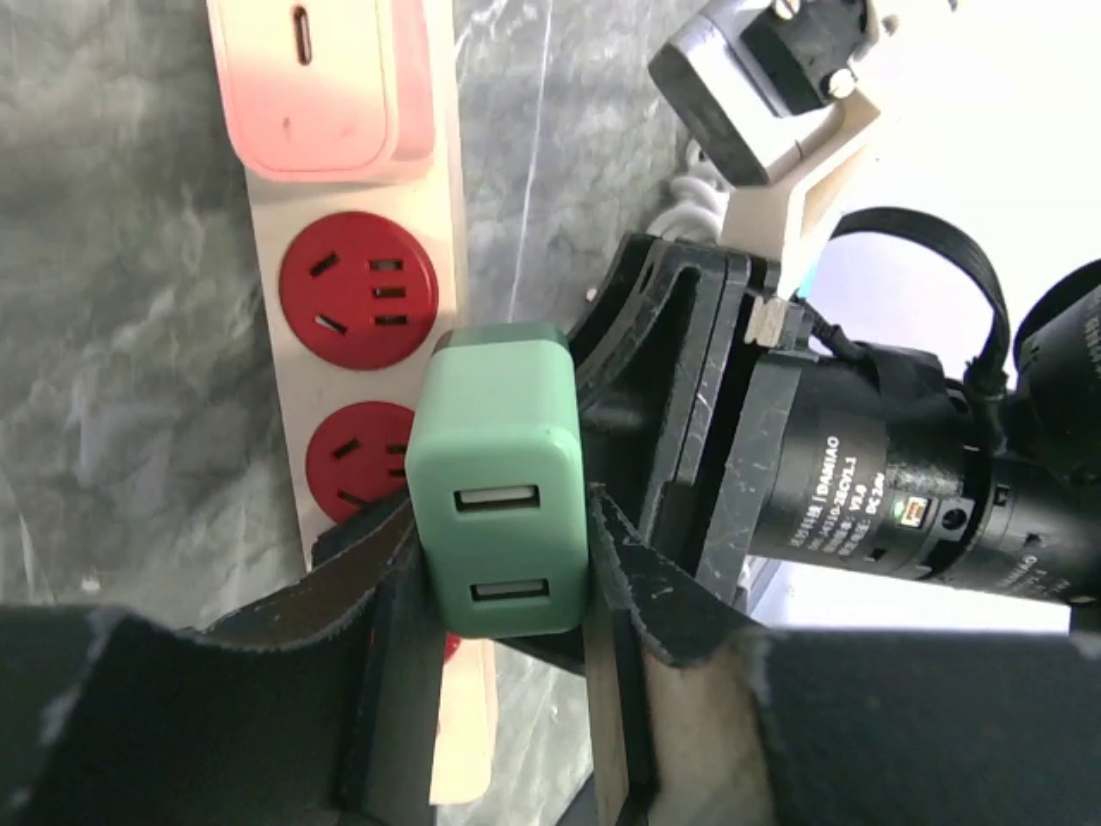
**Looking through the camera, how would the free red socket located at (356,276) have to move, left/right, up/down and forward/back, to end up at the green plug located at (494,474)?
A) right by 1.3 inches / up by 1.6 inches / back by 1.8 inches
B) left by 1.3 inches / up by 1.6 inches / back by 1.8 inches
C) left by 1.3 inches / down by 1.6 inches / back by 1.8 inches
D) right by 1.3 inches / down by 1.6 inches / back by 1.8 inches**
D

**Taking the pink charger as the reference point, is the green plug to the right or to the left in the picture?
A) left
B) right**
B

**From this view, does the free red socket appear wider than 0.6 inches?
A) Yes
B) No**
A

